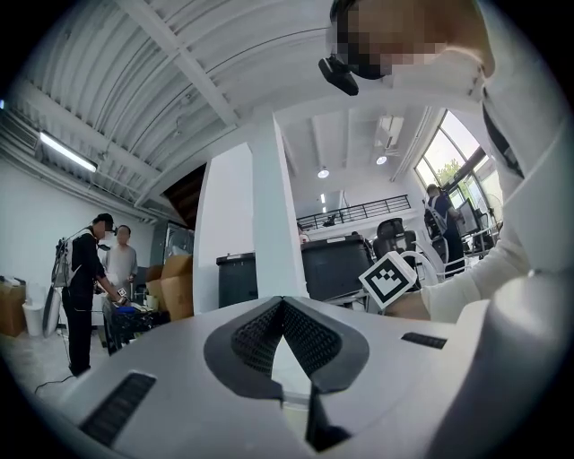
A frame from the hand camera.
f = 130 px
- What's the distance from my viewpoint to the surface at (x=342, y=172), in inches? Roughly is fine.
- The camera is 272 in from the surface at (x=342, y=172).
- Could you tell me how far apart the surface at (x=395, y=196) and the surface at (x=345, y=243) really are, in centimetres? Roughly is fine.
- About 744 cm.
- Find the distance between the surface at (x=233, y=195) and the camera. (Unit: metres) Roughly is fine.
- It's roughly 1.91 m from the lens.
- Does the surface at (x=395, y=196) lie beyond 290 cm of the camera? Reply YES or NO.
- YES.
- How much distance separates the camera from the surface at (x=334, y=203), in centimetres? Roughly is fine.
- It's 700 cm away.
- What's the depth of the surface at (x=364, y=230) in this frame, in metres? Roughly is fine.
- Roughly 6.06 m from the viewpoint.
